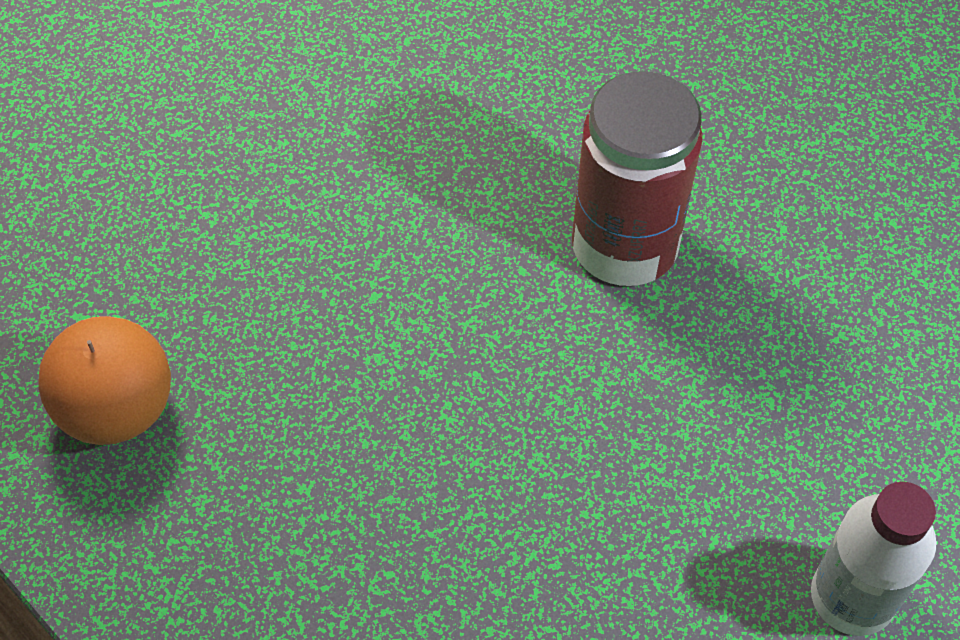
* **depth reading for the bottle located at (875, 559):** 0.795m.
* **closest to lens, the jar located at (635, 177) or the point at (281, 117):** The jar located at (635, 177).
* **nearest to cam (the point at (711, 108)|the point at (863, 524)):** The point at (863, 524).
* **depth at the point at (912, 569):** 0.797m.
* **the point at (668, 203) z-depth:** 0.914m.
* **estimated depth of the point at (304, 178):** 1.036m.
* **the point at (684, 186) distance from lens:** 0.911m.
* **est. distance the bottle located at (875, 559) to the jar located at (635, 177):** 0.256m.
